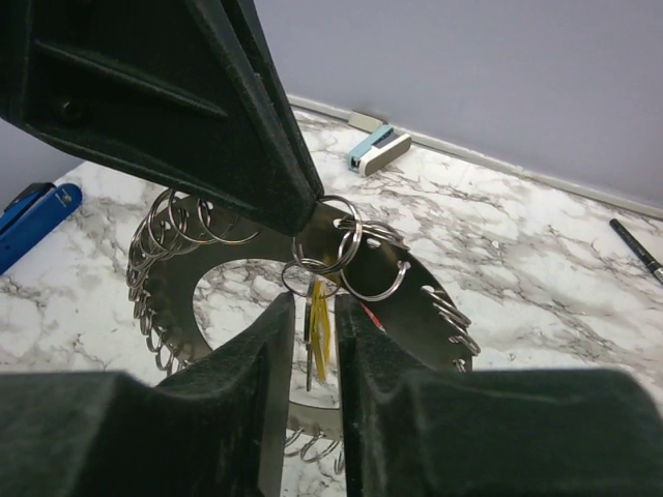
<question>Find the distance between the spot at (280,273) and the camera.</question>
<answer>Looks like 474 mm.</answer>
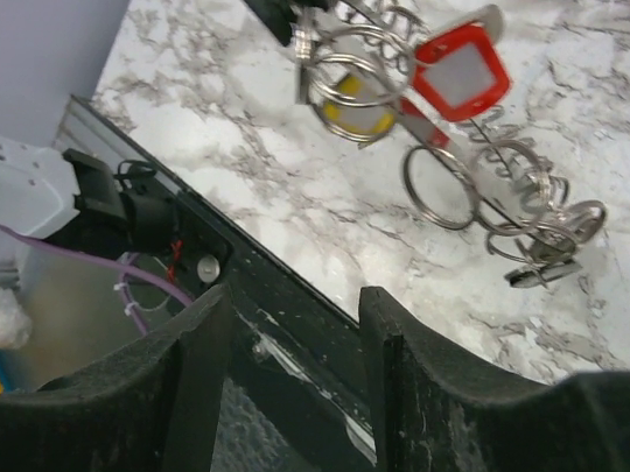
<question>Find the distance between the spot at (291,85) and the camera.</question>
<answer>Looks like 447 mm.</answer>
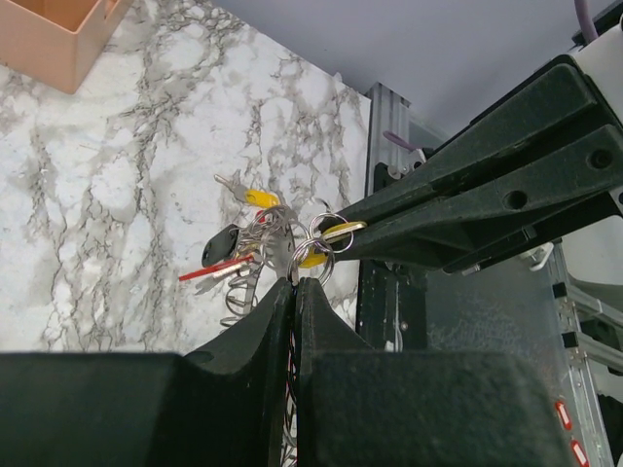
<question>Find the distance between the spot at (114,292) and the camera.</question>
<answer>Looks like 375 mm.</answer>
